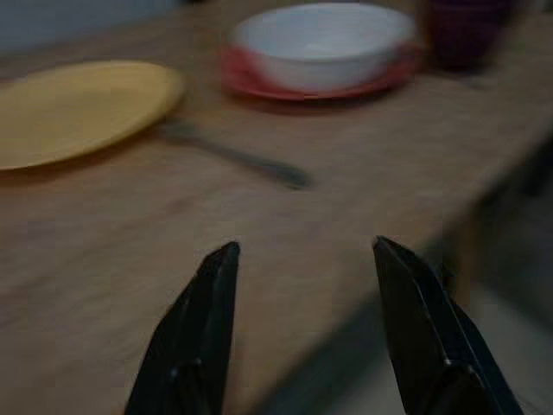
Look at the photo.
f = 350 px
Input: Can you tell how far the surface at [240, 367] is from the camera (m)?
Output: 0.148
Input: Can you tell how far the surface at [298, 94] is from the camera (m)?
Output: 0.298
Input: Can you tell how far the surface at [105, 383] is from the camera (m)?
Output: 0.145
